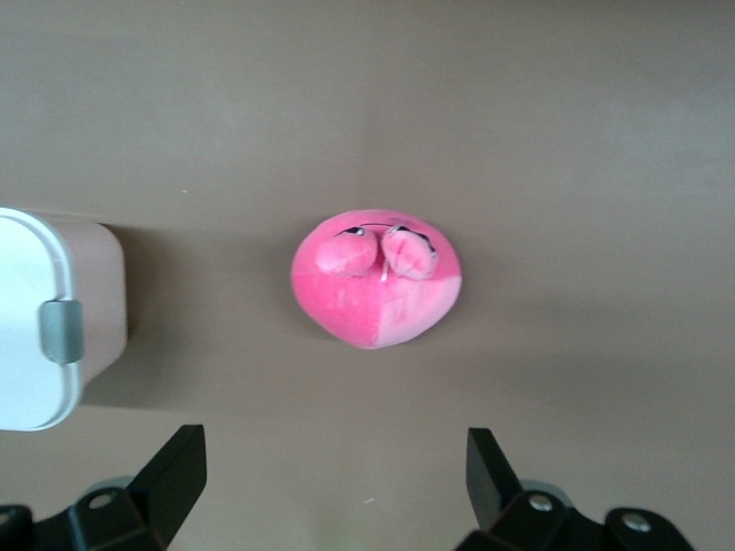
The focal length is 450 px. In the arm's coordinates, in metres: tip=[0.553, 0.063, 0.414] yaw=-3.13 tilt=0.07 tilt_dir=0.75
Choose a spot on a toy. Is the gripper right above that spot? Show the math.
Toy: pixel (376, 274)
Going straight down, the gripper lands at: (371, 291)
Error right in the image ~ 0.004 m
Error up in the image ~ 0.017 m
Image right, in the arm's axes = (cos(yaw), sin(yaw)) = (cos(-3.13), sin(-3.13)) = (-1.000, -0.012)
Image up, in the arm's axes = (-sin(yaw), cos(yaw)) = (0.012, -1.000)
Move = error right * image right + error up * image up = 0.004 * (-1.000, -0.012) + 0.017 * (0.012, -1.000) = (-0.004, -0.017) m
New position = tip + move = (0.553, 0.063) + (-0.004, -0.017) = (0.549, 0.046) m
Distance to move = sqrt((-0.004)**2 + (-0.017)**2) = 0.017 m
Lined up (within 0.02 m)? 0.017 < 0.02, so yes
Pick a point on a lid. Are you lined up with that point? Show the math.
Lid: pixel (39, 309)
Going straight down, the gripper lands at: (371, 291)
Error right in the image ~ -0.326 m
Error up in the image ~ -0.012 m
Image right, in the arm's axes = (cos(yaw), sin(yaw)) = (cos(-3.13), sin(-3.13)) = (-1.000, -0.012)
Image up, in the arm's axes = (-sin(yaw), cos(yaw)) = (0.012, -1.000)
Move = error right * image right + error up * image up = -0.326 * (-1.000, -0.012) + (-0.012) * (0.012, -1.000) = (0.326, 0.016) m
New position = tip + move = (0.553, 0.063) + (0.326, 0.016) = (0.879, 0.079) m
Distance to move = sqrt(0.326**2 + 0.016**2) = 0.326 m
Lined up (within 0.02 m)? 0.326 >= 0.02, so no
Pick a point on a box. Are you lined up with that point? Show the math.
Box: pixel (62, 270)
Going straight down, the gripper lands at: (371, 291)
Error right in the image ~ -0.309 m
Error up in the image ~ 0.025 m
Image right, in the arm's axes = (cos(yaw), sin(yaw)) = (cos(-3.13), sin(-3.13)) = (-1.000, -0.012)
Image up, in the arm's axes = (-sin(yaw), cos(yaw)) = (0.012, -1.000)
Move = error right * image right + error up * image up = -0.309 * (-1.000, -0.012) + 0.025 * (0.012, -1.000) = (0.309, -0.021) m
New position = tip + move = (0.553, 0.063) + (0.309, -0.021) = (0.862, 0.042) m
Distance to move = sqrt(0.309**2 + (-0.021)**2) = 0.310 m
Lined up (within 0.02 m)? 0.310 >= 0.02, so no
